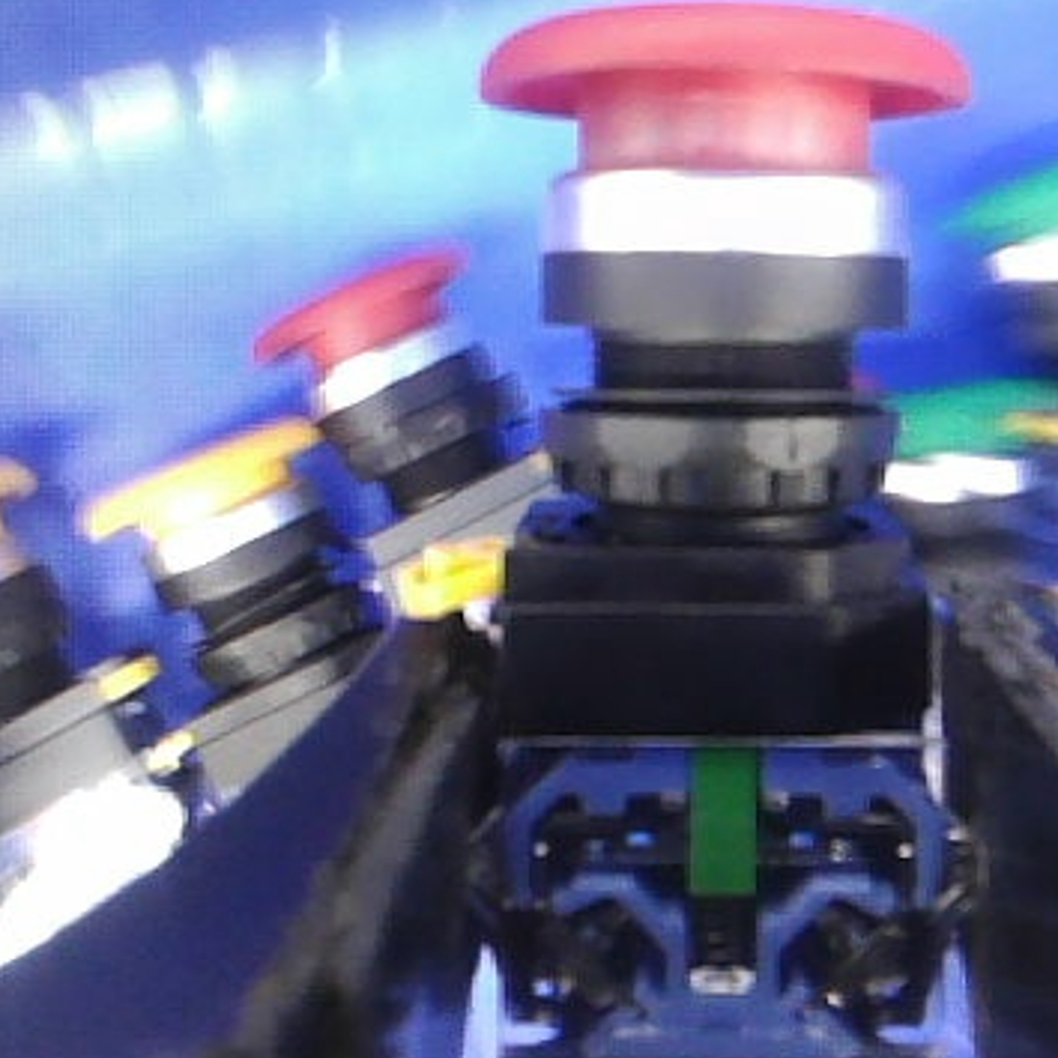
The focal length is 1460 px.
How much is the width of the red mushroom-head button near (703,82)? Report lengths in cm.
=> About 1.2 centimetres
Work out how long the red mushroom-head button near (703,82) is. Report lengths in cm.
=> About 3.7 centimetres
